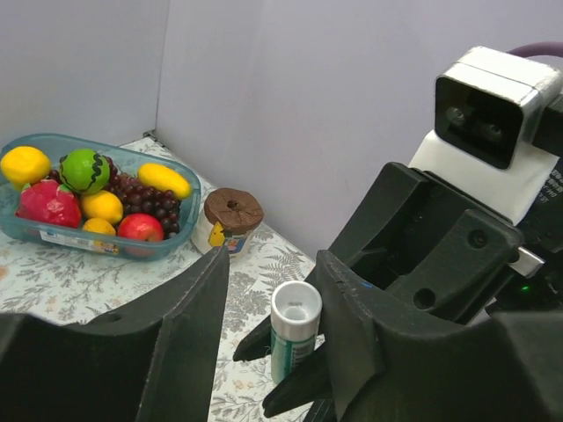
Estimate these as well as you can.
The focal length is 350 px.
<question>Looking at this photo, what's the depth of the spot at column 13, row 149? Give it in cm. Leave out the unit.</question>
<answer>61.2</answer>
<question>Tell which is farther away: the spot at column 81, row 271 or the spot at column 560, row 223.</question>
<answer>spot at column 81, row 271</answer>
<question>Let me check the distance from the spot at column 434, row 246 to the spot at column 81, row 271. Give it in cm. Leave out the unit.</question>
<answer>60.5</answer>
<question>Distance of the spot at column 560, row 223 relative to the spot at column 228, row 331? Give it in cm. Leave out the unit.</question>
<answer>52.4</answer>
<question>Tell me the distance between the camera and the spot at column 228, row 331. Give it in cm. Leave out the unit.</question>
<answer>60.8</answer>
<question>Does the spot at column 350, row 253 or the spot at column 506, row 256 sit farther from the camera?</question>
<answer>spot at column 350, row 253</answer>
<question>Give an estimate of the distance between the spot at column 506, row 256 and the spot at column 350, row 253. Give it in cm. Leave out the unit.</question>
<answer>6.5</answer>
